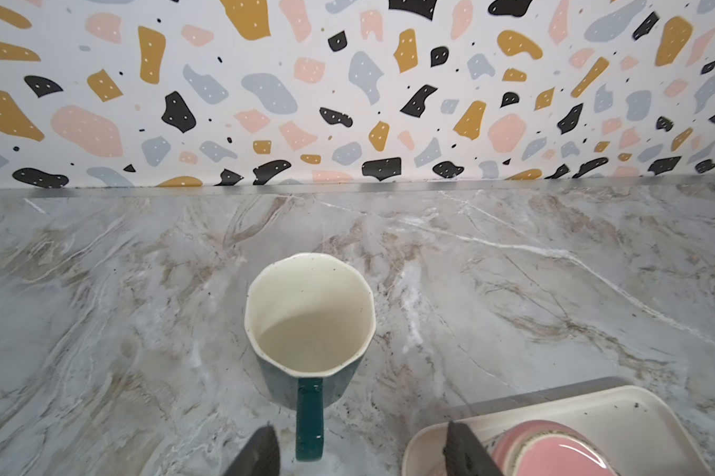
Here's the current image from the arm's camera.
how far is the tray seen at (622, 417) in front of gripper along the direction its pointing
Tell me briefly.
Approximately 16.6 centimetres.

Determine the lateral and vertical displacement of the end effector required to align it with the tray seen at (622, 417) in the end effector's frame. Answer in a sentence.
It's 24.5 centimetres to the right and 19.6 centimetres down.

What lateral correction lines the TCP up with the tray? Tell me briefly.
Something like 24.5 centimetres to the right.

